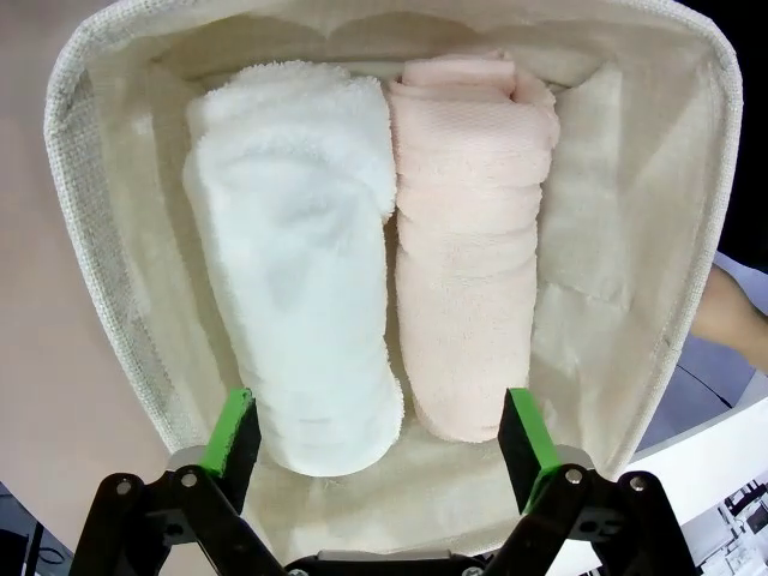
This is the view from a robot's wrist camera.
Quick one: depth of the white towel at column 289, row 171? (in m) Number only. 0.136
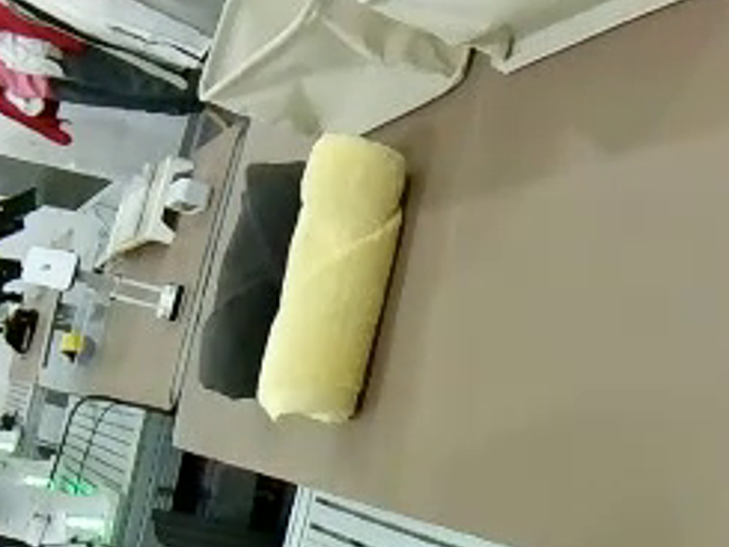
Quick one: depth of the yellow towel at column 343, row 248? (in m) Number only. 0.787
